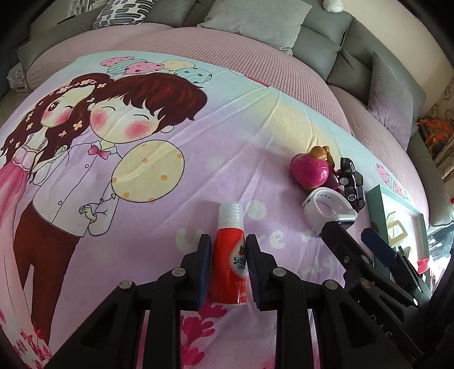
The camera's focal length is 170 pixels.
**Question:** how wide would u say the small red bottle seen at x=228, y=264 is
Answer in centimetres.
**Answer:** 2.1 centimetres.

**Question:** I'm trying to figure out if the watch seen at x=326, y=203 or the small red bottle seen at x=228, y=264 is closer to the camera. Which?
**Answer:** The small red bottle.

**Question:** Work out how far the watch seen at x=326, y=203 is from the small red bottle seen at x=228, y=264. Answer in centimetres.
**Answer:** 13.6 centimetres.

